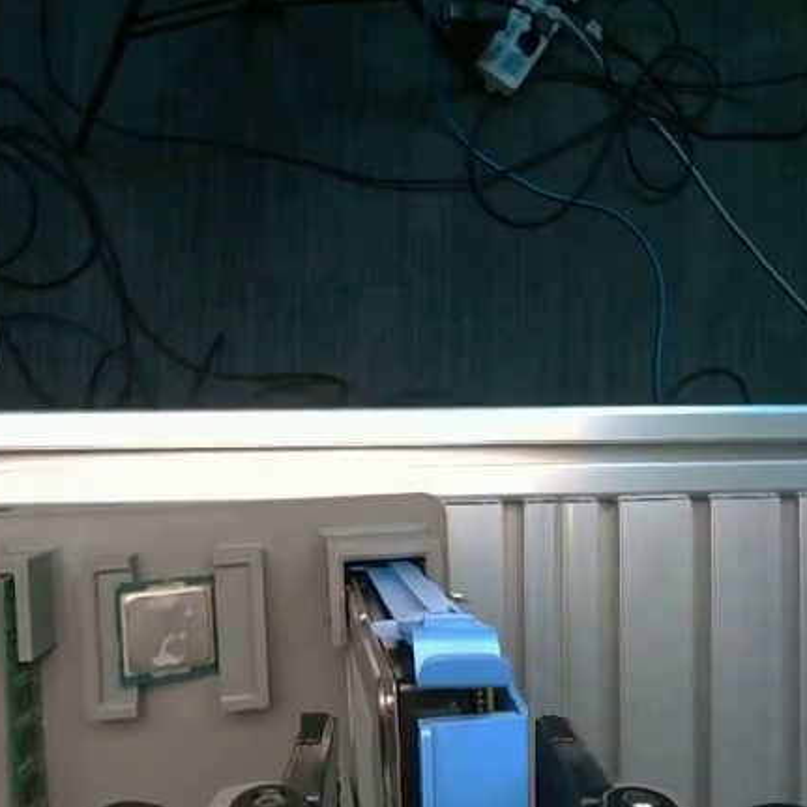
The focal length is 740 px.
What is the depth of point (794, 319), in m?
1.193
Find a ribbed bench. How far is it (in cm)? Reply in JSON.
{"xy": [731, 618], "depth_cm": 30.8}
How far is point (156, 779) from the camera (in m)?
0.276
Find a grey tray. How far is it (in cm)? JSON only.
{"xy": [272, 542], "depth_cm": 28.0}
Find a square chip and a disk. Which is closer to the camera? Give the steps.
Square chip: at (165, 626), depth ≈ 26.9 cm
Disk: at (454, 654), depth ≈ 13.2 cm
Comparison: 13.2 < 26.9
Answer: disk
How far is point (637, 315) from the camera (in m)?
1.171
